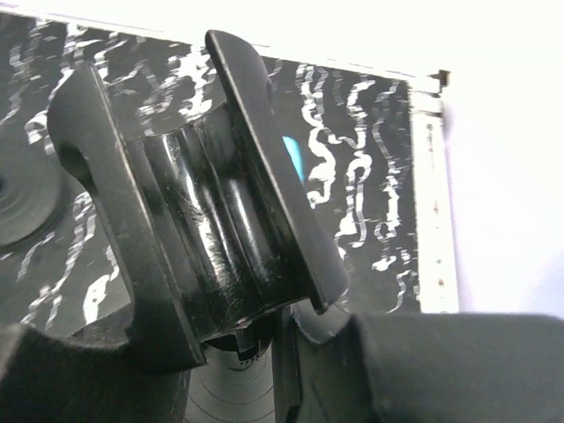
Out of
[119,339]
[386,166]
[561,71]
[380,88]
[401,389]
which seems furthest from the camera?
[380,88]

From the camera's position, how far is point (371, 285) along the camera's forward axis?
35.9 cm

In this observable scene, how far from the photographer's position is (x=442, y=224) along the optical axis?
41.5 centimetres

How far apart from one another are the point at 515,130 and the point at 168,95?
342 millimetres

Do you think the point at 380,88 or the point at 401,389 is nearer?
the point at 401,389

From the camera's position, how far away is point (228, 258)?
0.241 ft

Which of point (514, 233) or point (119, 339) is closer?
point (119, 339)

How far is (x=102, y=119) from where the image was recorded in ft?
0.220

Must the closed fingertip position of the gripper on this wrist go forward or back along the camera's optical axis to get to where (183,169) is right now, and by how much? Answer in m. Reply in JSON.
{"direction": "back", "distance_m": 0.075}

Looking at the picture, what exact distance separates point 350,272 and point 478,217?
0.494 feet

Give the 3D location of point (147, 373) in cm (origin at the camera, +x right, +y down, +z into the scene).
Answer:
(-2.2, 2.7, 6.1)

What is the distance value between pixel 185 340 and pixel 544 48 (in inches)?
16.50

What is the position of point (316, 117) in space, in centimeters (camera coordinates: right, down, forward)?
(3.7, -10.2, 42.1)

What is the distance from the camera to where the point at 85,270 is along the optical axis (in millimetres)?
316

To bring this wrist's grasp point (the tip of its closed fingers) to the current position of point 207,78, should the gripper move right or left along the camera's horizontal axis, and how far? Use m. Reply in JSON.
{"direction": "left", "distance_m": 0.065}

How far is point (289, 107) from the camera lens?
420 millimetres

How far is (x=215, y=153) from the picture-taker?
7.6cm

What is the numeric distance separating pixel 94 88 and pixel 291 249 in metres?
0.046

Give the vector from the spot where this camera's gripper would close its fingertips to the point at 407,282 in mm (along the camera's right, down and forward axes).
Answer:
(135, 48, 218)

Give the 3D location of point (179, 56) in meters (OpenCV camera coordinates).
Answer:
(-0.115, -0.173, 0.420)

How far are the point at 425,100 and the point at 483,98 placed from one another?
0.207 ft

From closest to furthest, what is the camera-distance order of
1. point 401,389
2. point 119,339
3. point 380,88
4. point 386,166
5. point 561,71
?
point 401,389, point 119,339, point 561,71, point 386,166, point 380,88

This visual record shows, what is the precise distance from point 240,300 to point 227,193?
0.068ft

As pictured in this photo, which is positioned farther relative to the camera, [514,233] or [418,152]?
[418,152]

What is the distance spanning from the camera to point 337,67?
0.454 metres

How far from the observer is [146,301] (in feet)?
0.200

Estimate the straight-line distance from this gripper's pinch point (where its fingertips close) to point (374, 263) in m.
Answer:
0.245
